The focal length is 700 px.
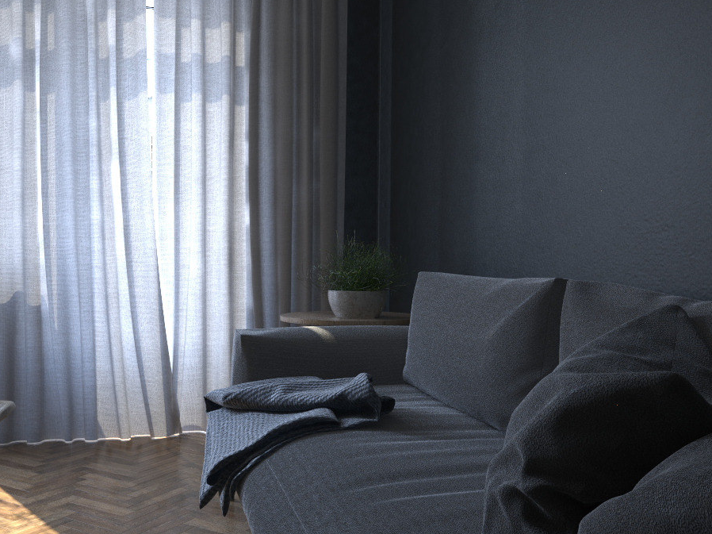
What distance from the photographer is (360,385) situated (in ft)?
5.74

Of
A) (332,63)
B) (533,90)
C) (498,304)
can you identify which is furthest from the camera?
(332,63)

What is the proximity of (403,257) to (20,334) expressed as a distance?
5.94ft

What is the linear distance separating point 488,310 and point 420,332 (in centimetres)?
38

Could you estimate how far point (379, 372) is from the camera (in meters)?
2.36

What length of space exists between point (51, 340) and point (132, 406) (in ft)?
1.57

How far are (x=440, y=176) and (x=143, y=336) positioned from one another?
1539 mm

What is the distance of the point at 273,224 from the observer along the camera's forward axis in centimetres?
350

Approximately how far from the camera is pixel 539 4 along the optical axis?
2235 millimetres

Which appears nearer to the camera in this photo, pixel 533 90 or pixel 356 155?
pixel 533 90

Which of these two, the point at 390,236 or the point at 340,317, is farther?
the point at 390,236

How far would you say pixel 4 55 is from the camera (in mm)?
3125

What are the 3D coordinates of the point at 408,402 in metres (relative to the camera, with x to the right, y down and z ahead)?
(0.15, 0.40, 2.04)

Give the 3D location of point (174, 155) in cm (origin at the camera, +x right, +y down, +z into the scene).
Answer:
(-85, -52, 332)

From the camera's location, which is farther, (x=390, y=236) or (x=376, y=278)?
(x=390, y=236)

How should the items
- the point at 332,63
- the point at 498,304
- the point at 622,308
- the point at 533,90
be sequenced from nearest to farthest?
the point at 622,308 < the point at 498,304 < the point at 533,90 < the point at 332,63

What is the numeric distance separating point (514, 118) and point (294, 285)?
60.1 inches

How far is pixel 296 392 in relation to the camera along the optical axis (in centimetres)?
190

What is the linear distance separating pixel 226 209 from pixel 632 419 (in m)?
2.87

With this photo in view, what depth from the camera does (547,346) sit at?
1594mm

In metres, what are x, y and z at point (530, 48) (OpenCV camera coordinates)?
(0.56, -0.70, 2.28)

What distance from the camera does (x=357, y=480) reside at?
1.33m

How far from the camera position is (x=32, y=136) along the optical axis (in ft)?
10.3
